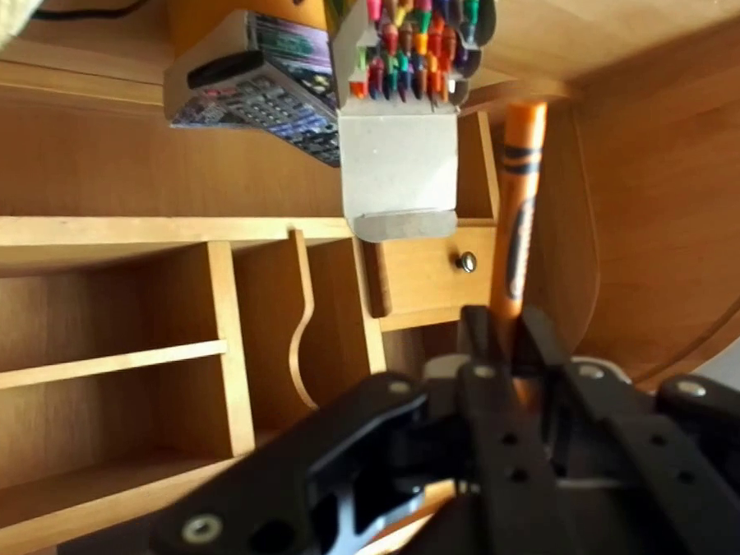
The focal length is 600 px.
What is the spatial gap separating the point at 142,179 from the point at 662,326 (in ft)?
1.784

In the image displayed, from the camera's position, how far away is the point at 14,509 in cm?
39.4

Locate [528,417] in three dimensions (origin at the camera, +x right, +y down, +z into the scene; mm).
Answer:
(28, 25, 105)

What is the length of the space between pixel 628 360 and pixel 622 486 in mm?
620

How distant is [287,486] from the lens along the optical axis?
0.305 feet

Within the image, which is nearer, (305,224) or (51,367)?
(51,367)

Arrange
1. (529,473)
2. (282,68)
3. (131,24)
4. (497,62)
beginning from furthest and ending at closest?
1. (497,62)
2. (131,24)
3. (282,68)
4. (529,473)

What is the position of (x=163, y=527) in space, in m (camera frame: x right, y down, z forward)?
(-0.029, 0.035, 0.085)

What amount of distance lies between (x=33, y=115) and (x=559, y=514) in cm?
55.5

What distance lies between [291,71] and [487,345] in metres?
0.273

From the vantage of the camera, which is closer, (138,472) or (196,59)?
(196,59)

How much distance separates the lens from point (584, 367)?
0.425 ft

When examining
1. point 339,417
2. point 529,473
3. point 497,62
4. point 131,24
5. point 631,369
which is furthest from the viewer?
point 631,369

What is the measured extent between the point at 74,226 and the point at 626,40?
0.507m

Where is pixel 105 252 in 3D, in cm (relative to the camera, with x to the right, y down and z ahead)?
(-18.4, -1.8, 42.8)

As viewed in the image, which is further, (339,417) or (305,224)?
(305,224)

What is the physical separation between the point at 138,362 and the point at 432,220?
0.698 ft

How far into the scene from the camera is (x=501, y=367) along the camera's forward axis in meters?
0.132

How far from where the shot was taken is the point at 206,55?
1.211ft

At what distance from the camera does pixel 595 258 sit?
2.238ft

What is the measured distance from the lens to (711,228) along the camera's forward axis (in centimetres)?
59.0

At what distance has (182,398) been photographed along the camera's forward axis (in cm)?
48.5

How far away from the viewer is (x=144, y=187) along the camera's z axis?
22.32 inches
